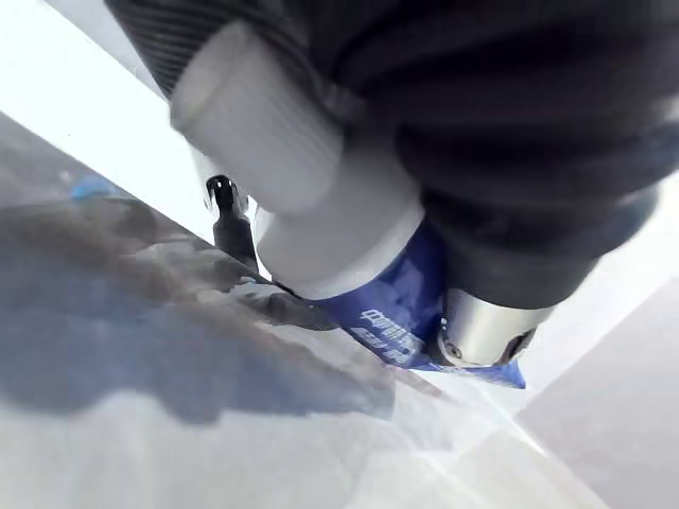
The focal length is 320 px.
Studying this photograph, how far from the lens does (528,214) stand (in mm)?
62

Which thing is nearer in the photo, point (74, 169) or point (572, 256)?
point (572, 256)

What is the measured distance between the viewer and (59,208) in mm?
127

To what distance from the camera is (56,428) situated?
0.096m

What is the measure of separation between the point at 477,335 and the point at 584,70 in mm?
76

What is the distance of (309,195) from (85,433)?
4.10 inches

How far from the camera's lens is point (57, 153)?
14.9cm

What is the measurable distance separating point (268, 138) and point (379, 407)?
106 millimetres

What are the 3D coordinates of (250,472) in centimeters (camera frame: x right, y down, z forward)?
(-3.8, 8.1, 12.5)

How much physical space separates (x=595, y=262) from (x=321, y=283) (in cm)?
7.1

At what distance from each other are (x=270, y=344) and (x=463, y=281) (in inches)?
3.61

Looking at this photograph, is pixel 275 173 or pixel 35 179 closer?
pixel 275 173

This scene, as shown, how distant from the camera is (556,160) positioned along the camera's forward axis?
0.189 feet

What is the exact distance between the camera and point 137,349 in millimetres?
122

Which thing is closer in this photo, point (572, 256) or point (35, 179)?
point (572, 256)

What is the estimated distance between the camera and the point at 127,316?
0.125 m

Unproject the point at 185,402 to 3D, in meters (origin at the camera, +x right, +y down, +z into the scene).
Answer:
(-0.063, 0.053, 0.124)

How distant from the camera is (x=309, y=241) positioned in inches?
3.23

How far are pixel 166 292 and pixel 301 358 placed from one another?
0.212 feet

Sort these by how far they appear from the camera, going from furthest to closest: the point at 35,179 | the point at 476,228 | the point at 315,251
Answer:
the point at 35,179
the point at 315,251
the point at 476,228

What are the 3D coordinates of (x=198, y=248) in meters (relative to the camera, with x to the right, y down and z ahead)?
(-0.063, -0.007, 0.134)

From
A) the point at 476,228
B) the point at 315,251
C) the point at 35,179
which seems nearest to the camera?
the point at 476,228

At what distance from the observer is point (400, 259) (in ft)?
0.249
